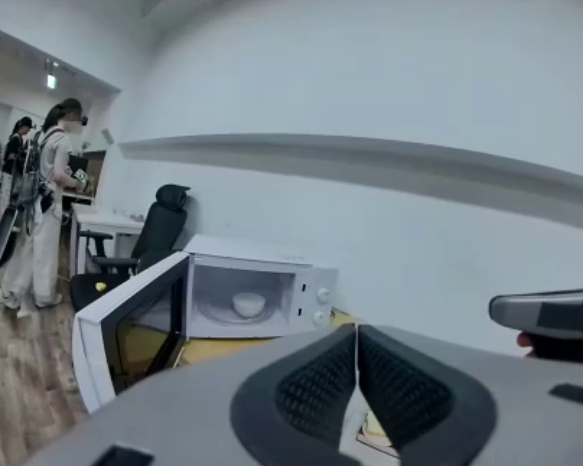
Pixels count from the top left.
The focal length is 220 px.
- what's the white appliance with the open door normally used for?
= it's a microwave, normally used for heating up food.
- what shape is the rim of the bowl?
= the bowl's rim is round.
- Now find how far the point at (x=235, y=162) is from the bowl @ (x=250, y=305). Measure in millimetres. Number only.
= 1001
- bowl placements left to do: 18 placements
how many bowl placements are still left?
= there are 18 placements left to do.
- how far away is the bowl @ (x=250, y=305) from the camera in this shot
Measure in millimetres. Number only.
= 709
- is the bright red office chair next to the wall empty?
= the office chair by the wall is actually black, not bright red, and nobody is sitting in it.
